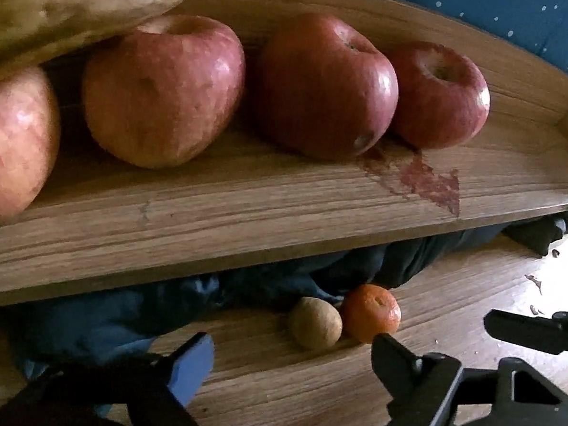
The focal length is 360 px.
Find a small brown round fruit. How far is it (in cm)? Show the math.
Pixel: (315, 322)
Endpoints: (292, 308), (337, 341)
Apparent size = sqrt((337 - 292)**2 + (341 - 308)**2) = 56 px
Actual size ~ 2.7 cm
Distance = focal length * actual size / apparent size = 360 * 2.7 / 56 = 17.4 cm
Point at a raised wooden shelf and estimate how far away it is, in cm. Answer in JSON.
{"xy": [242, 218], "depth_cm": 13.7}
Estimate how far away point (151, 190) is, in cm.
13.2
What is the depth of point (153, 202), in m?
0.130
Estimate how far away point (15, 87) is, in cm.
7.9
